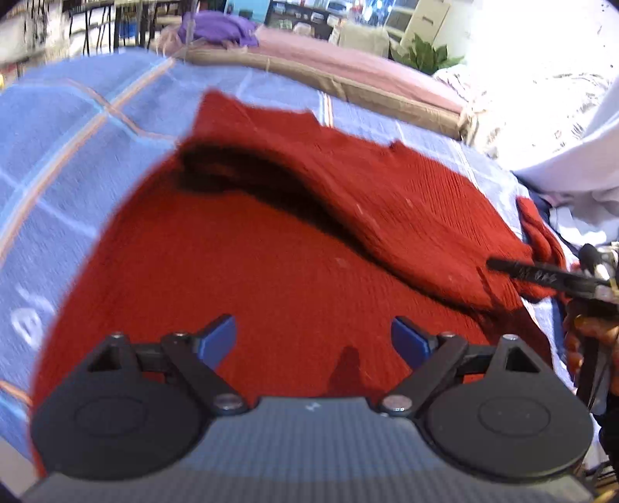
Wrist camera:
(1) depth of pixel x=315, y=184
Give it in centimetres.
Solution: About 23.9 cm.
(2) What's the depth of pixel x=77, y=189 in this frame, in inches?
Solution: 8.2 in, roughly.
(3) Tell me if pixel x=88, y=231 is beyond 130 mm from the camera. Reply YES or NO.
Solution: YES
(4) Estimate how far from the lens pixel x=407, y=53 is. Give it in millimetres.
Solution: Pixel x=407, y=53 sits about 1779 mm away.
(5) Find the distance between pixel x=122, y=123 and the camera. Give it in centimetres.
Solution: Somewhere near 27.6 cm.
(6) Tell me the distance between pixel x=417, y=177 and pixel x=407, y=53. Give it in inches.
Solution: Straight line: 82.0 in.
